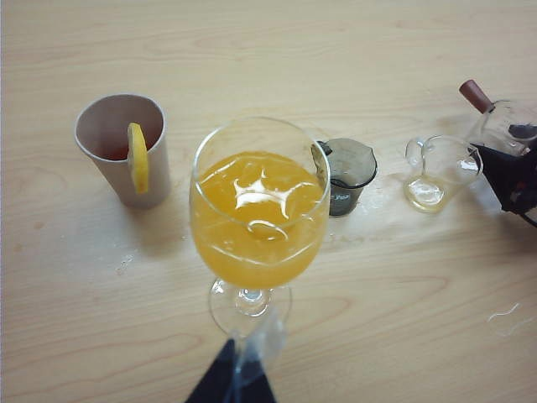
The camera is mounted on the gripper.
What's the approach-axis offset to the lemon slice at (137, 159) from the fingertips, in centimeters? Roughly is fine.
roughly 19 centimeters
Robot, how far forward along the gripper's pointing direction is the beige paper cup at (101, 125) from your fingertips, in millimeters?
roughly 267 millimeters
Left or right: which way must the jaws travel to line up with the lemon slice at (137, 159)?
left
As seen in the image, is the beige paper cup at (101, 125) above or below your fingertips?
above
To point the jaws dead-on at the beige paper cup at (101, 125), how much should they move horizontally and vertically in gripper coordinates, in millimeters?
left: 149 millimeters / down: 27 millimeters
